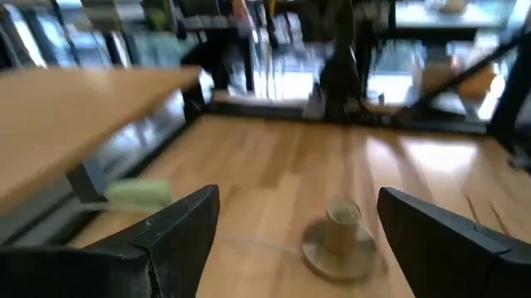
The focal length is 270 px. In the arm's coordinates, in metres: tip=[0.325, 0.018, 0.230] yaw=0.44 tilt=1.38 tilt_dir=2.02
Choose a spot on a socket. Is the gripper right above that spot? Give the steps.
Socket: pixel (338, 241)
Spot straight below the gripper: below the image
Offset right in the image: about 0.071 m
Offset up in the image: about 0.146 m
Image right, in the arm's axes = (cos(yaw), sin(yaw)) = (cos(0.44), sin(0.44)) = (0.905, 0.426)
Image up, in the arm's axes = (-sin(yaw), cos(yaw)) = (-0.426, 0.905)
Move = offset right * image right + offset up * image up = 0.071 * (0.905, 0.426) + 0.146 * (-0.426, 0.905) = (0.002, 0.162) m
New position = tip + move = (0.325, 0.018) + (0.002, 0.162) = (0.327, 0.180) m
Length of the move = sqrt(0.002^2 + 0.162^2) = 0.162 m
Lined up (within 0.02 m)? 0.162 >= 0.02, so no
